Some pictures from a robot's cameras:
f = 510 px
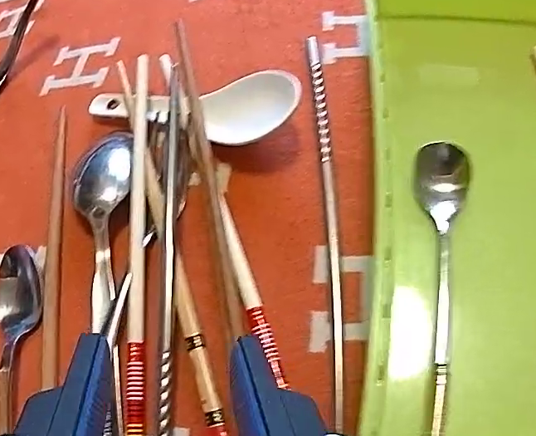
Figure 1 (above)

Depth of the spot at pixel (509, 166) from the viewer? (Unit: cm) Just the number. 21.4
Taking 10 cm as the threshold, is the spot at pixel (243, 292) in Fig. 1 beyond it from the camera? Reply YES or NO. YES
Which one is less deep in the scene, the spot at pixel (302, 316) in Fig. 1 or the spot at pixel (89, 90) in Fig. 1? spot at pixel (302, 316) in Fig. 1
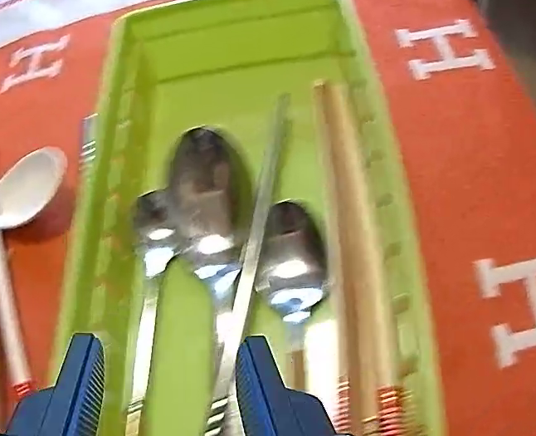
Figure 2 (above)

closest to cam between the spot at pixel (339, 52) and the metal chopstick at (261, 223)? metal chopstick at (261, 223)
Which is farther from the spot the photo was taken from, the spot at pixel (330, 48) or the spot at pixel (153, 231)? spot at pixel (330, 48)
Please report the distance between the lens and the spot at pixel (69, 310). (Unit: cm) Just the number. 16.0
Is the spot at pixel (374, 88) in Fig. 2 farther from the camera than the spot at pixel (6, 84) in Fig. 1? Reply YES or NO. NO
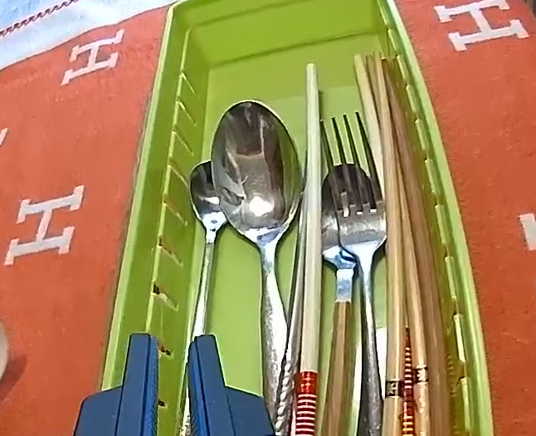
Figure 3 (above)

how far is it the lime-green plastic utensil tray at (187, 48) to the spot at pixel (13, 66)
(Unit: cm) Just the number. 21.2
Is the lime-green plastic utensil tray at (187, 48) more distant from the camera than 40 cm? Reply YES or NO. NO
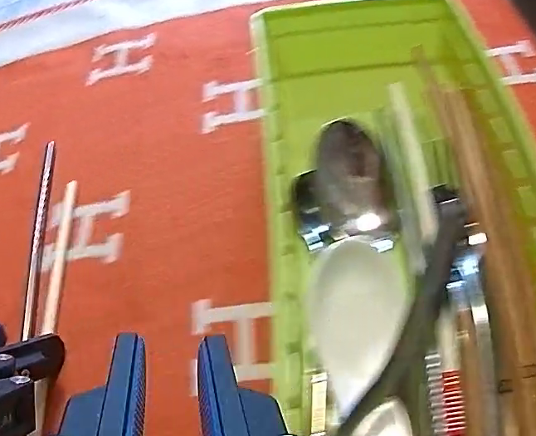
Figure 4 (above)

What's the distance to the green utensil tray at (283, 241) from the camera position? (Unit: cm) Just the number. 19.5
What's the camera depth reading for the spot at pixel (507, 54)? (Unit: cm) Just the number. 30.1
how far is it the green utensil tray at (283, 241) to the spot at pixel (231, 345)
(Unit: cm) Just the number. 5.7
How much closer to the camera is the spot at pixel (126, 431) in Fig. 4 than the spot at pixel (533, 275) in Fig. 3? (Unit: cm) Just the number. 9.6
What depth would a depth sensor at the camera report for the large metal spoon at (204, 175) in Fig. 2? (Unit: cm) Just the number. 20.7
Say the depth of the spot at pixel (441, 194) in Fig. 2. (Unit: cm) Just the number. 21.7
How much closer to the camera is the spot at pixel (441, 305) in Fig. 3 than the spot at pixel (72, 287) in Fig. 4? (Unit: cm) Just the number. 7.1
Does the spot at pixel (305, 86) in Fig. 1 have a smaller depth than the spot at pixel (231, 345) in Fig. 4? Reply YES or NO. NO
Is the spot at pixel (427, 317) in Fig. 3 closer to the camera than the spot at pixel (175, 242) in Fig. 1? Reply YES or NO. YES
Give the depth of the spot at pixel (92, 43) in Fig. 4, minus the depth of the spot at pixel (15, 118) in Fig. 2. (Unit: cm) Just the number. 8.0
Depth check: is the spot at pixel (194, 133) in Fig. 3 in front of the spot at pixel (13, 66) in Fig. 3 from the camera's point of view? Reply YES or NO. YES
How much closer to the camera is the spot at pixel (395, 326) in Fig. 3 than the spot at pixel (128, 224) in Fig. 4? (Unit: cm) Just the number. 8.9
